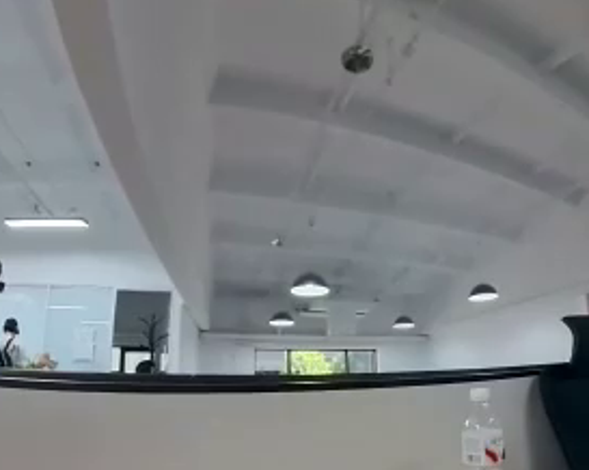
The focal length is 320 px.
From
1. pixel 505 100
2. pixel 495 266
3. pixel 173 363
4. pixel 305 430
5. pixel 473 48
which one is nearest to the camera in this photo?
pixel 305 430

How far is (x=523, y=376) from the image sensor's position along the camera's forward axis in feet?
2.011

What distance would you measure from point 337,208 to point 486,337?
3.430m

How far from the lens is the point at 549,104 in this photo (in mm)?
2729

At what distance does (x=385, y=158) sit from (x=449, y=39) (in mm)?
1615

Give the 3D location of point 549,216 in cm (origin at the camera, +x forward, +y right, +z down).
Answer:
(445.3, 412.4, -53.2)

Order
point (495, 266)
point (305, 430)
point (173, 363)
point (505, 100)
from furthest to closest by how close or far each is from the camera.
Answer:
1. point (495, 266)
2. point (173, 363)
3. point (505, 100)
4. point (305, 430)

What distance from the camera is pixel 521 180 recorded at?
3.735 metres

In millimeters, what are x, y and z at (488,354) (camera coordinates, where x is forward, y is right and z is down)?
(4523, 3226, 1912)

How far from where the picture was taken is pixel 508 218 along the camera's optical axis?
15.150 feet

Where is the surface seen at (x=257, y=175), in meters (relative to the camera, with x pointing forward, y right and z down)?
(4.217, -0.457, -0.736)

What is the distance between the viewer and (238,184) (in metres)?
4.373

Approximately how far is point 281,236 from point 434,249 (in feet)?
8.677

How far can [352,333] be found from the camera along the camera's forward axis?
222.61 inches

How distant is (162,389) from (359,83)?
3.199 metres

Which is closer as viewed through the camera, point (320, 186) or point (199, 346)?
point (320, 186)

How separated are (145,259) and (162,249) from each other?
1.967 meters

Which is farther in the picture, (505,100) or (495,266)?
(495,266)

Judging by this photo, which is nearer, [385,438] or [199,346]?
[385,438]

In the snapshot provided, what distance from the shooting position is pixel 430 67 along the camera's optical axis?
2.756 metres

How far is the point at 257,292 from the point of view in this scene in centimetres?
607.9

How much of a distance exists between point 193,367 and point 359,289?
3265 mm

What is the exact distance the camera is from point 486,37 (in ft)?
7.623
